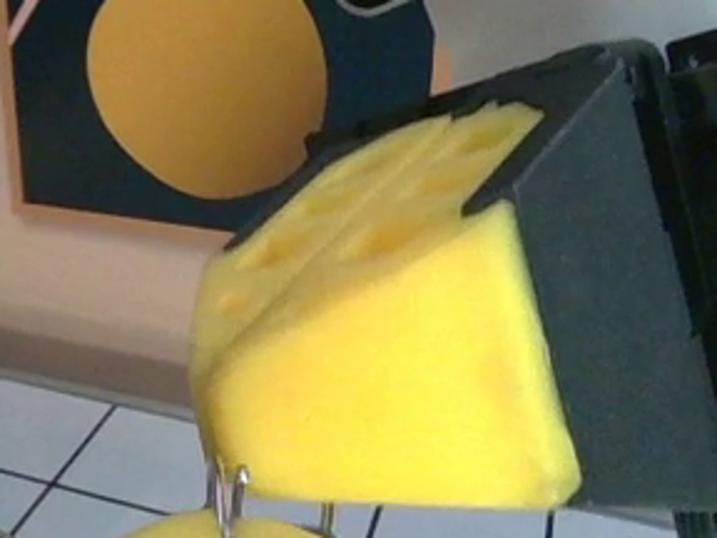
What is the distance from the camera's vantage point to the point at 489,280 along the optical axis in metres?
0.109

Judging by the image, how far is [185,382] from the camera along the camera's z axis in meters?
0.784

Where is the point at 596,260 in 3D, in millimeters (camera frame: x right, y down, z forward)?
(28, -1, 122)

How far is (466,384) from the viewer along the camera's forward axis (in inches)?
4.31

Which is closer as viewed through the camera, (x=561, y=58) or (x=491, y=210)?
(x=491, y=210)

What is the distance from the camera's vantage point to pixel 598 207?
12.5 cm

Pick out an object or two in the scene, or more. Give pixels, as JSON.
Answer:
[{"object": "thin metal wire", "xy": [227, 524]}]

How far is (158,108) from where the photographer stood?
0.688 m

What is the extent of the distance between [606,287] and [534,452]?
0.024 metres

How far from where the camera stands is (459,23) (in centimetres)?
19.0

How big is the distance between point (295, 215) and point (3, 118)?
0.643m

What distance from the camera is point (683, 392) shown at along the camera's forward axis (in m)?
0.134

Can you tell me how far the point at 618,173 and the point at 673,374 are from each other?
26 millimetres

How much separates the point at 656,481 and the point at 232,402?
2.08 inches

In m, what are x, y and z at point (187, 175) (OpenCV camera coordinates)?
(-0.124, -0.068, 0.707)

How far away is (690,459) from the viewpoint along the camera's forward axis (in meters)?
0.133

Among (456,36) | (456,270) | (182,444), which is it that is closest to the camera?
(456,270)

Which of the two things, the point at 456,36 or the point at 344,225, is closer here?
the point at 344,225
